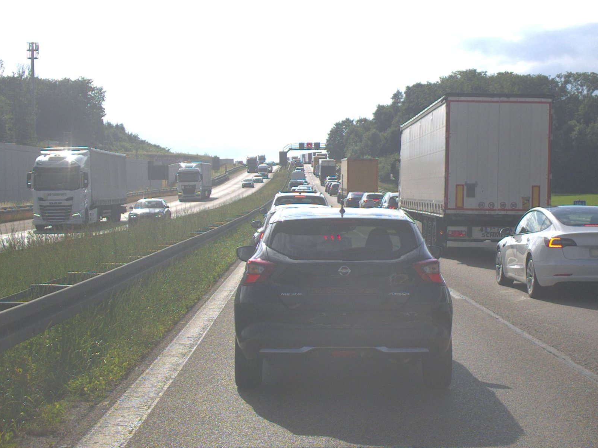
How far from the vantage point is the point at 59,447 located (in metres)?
8.01

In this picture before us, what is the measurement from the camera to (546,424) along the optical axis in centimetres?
883

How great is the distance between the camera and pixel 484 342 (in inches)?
540

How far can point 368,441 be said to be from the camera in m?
8.14

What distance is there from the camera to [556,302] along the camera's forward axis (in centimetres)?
1905

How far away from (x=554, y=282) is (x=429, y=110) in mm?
11882

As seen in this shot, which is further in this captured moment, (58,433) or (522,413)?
(522,413)

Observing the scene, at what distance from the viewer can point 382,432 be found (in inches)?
337

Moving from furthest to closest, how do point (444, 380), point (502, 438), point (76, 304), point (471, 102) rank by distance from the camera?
1. point (471, 102)
2. point (76, 304)
3. point (444, 380)
4. point (502, 438)

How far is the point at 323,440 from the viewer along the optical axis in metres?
8.18

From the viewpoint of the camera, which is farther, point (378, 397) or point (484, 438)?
point (378, 397)

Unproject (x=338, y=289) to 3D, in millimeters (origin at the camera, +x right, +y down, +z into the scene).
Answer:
(301, 504, 9827)

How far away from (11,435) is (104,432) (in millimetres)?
839

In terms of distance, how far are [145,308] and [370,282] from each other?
14.5 feet

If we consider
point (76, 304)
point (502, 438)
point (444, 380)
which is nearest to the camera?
point (502, 438)

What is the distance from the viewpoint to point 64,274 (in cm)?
1386

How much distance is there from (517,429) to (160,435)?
239 centimetres

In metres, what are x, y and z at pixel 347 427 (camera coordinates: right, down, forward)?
(0.33, 1.38, 8.69)

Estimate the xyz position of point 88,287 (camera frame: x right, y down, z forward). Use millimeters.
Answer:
(-2226, 665, 13566)

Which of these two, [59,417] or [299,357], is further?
[299,357]

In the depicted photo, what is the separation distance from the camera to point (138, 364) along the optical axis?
1179 cm

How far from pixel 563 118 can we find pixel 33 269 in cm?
1936

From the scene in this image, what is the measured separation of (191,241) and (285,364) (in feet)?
44.1
